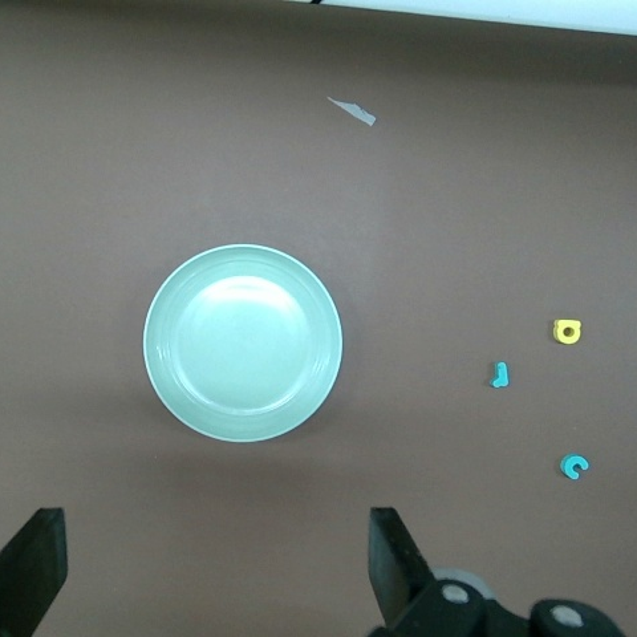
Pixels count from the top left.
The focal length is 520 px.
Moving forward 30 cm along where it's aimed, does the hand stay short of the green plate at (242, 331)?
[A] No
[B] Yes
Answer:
[B] Yes
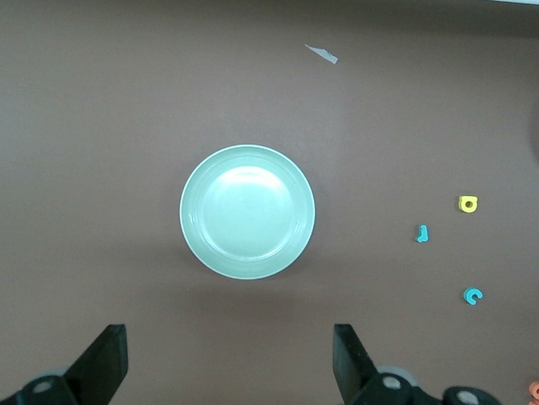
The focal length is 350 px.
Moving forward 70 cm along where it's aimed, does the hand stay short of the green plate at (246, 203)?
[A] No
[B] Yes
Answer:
[A] No
